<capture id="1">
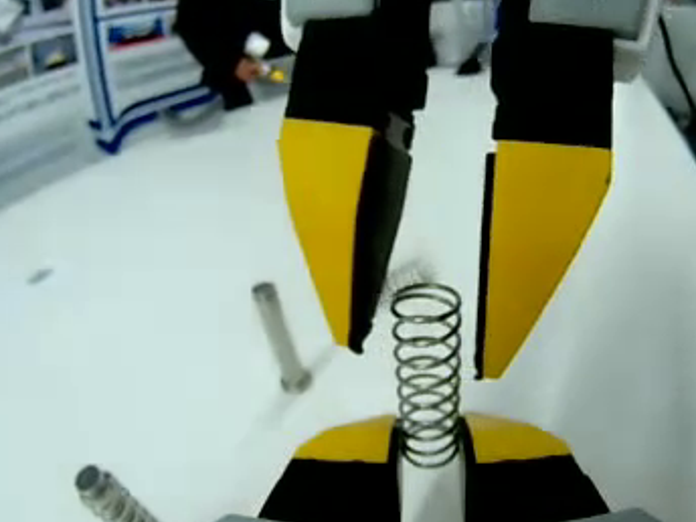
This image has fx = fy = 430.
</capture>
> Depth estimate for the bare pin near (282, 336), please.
The z-distance from the camera to the bare pin near (282, 336) is 18.8 cm.
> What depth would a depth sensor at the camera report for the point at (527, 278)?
The picture puts the point at (527, 278) at a depth of 6.8 cm.
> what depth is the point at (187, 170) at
The point at (187, 170) has a depth from the camera of 64.9 cm.
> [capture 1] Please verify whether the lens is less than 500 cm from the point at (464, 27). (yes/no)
Yes
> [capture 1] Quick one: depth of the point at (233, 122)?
The distance between the lens and the point at (233, 122) is 102.8 cm.
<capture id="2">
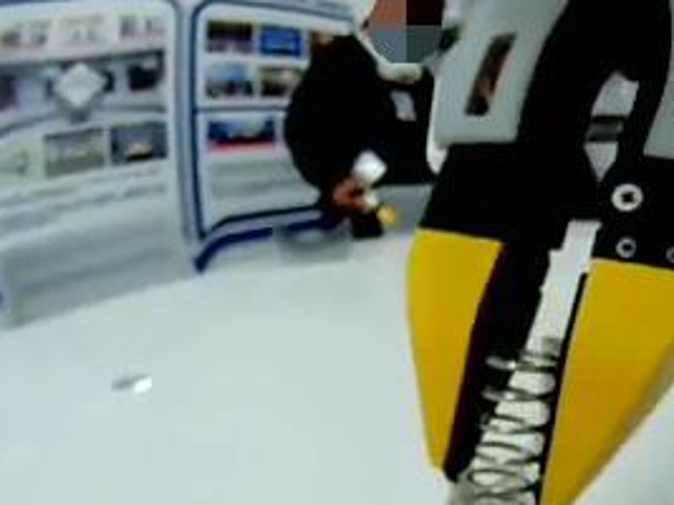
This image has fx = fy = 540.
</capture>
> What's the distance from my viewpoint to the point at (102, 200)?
Relative to the camera, the point at (102, 200) sits at a depth of 202.4 cm.
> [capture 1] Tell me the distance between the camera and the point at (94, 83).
The point at (94, 83) sits 175.9 cm from the camera.
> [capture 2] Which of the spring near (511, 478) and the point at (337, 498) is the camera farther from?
Depth comparison of the spring near (511, 478) and the point at (337, 498): the farther is the point at (337, 498).
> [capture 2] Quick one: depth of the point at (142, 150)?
Along the camera's viewing axis, the point at (142, 150) is 211.8 cm out.
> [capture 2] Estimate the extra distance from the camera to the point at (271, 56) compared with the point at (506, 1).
The extra depth of the point at (271, 56) over the point at (506, 1) is 235.4 cm.
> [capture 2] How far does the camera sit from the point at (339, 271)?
The camera is separated from the point at (339, 271) by 94.5 cm.
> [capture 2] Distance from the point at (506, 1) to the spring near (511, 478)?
The 3D distance between the spring near (511, 478) and the point at (506, 1) comes to 11.1 cm.
